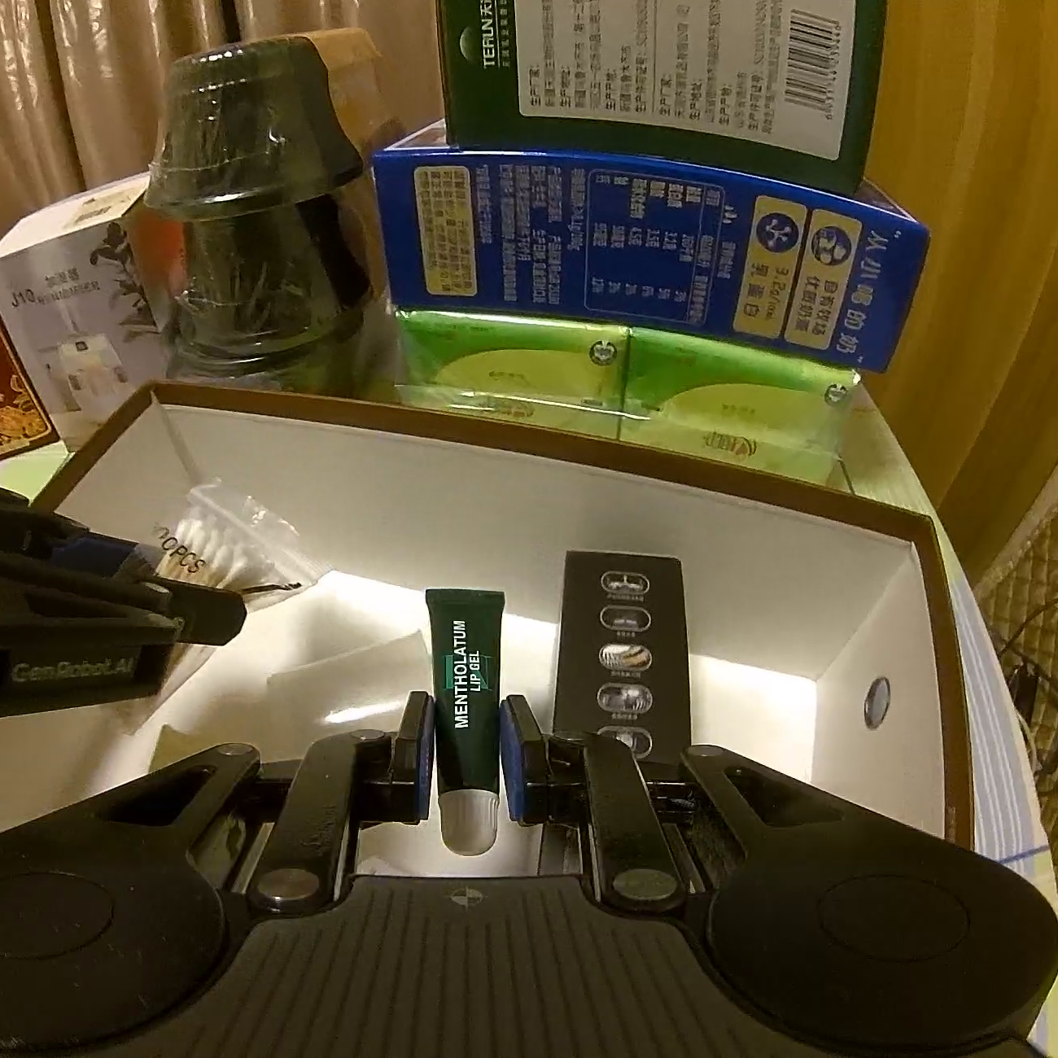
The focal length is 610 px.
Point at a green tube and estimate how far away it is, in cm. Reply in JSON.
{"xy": [465, 618], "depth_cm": 13.9}
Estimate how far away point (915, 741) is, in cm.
15.0
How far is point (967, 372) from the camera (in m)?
0.460
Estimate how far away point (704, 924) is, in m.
0.051
